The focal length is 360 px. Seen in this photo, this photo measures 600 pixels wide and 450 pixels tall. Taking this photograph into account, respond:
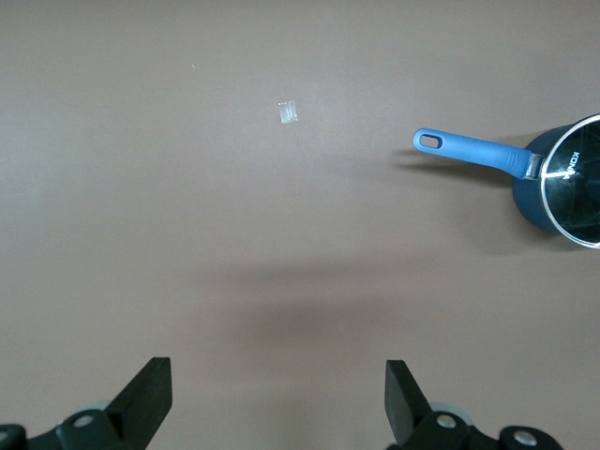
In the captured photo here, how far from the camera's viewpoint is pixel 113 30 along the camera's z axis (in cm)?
54.1

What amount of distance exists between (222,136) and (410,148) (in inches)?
11.22

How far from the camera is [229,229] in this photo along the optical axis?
1.881 feet

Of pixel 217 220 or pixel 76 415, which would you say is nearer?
pixel 76 415

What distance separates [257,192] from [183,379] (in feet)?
1.119

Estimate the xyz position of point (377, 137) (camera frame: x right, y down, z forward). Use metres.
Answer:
(0.112, -0.138, 0.546)

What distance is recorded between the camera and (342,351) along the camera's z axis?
59.3 cm

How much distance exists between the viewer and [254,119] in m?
0.550

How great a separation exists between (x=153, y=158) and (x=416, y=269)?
0.447m

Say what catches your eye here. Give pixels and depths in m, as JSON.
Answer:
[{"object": "pot", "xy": [562, 182], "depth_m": 0.488}]

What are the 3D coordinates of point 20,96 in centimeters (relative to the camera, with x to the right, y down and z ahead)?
(-44.0, -20.7, 56.1)

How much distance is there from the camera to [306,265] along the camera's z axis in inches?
22.69

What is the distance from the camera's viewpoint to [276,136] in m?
0.552

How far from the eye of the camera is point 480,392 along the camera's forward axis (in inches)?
23.20

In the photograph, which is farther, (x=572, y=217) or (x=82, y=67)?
(x=82, y=67)

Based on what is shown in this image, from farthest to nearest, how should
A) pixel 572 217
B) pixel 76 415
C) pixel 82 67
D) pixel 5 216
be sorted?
pixel 5 216
pixel 82 67
pixel 572 217
pixel 76 415

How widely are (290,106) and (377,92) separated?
0.430ft

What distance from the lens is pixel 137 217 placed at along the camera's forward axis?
57.8cm
